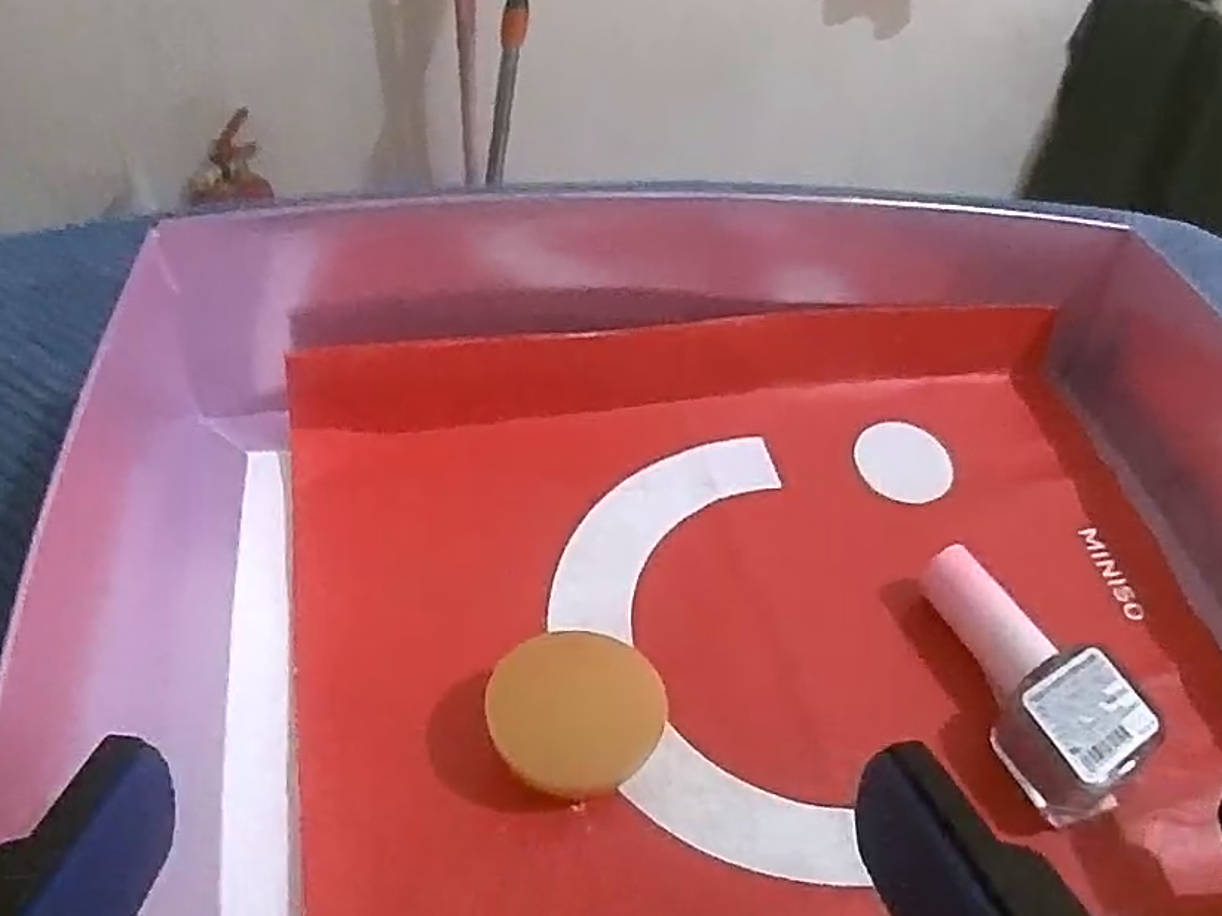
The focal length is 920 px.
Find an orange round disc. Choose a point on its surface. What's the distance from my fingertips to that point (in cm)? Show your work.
Where the fingertips would meet: pixel (506, 740), depth ≈ 13.1 cm
Orange round disc: pixel (576, 713), depth ≈ 18.6 cm
Ahead = object depth - fingertip depth = 18.6 - 13.1 = 5.5 cm
Right of the fingertips ≈ 1.4 cm
Down from the fingertips ≈ 0.9 cm
Distance = √(ahead² + right² + down²) = √(5.5² + 1.4² + 0.9²) = 5.7 cm
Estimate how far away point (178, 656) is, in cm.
20.8
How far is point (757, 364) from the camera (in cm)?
27.0
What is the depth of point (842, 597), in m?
0.23
